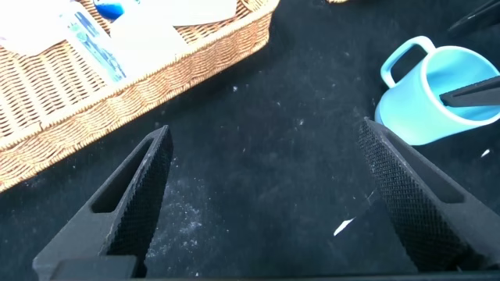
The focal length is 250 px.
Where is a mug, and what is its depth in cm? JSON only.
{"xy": [412, 112], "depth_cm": 25.0}
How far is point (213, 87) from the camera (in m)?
0.310
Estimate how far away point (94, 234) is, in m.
0.068
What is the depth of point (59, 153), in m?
0.262
